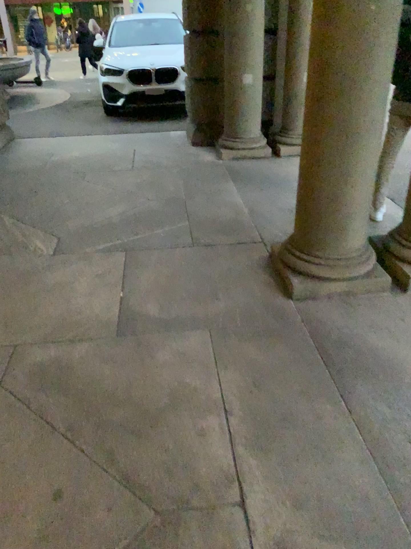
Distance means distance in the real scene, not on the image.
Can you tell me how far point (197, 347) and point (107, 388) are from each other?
0.49m

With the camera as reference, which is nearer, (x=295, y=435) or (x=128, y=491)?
(x=128, y=491)

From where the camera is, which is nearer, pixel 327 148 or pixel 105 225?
pixel 327 148

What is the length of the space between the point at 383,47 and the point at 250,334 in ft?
4.92

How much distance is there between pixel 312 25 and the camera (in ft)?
7.14

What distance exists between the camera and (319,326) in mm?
2410

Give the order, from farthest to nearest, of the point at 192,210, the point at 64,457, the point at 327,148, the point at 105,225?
the point at 192,210 > the point at 105,225 > the point at 327,148 > the point at 64,457

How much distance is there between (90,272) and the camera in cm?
294

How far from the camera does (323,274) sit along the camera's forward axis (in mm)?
2645

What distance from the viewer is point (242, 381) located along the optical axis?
205 cm

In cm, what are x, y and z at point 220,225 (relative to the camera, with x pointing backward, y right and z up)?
(-358, 12, 34)

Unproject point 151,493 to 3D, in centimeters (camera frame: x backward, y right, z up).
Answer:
(-157, -18, -77)

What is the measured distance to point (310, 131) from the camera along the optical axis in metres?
2.37

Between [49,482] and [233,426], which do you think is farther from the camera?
[233,426]

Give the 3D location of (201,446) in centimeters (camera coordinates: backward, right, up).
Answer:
(-174, -1, -68)

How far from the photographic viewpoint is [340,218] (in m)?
2.53

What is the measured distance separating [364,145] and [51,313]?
1.89 metres

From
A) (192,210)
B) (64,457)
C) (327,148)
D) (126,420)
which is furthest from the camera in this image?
(192,210)

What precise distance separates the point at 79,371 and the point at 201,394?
593mm

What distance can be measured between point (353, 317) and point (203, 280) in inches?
35.8

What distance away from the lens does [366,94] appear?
2.19 metres

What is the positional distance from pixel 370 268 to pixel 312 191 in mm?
623

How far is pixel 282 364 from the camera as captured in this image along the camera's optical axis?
214 centimetres
